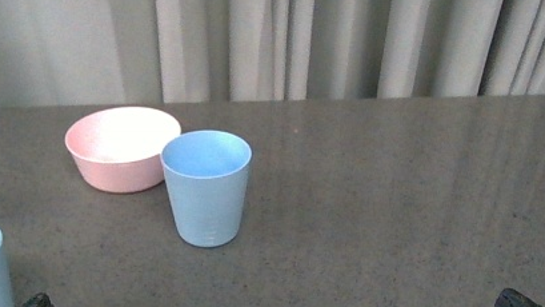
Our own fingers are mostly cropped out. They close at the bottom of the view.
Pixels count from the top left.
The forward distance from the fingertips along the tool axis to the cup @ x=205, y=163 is 35.9 centimeters.
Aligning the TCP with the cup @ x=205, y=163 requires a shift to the left.
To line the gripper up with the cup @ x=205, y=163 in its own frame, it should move 3.0 centimeters to the left and 15.7 centimeters down.
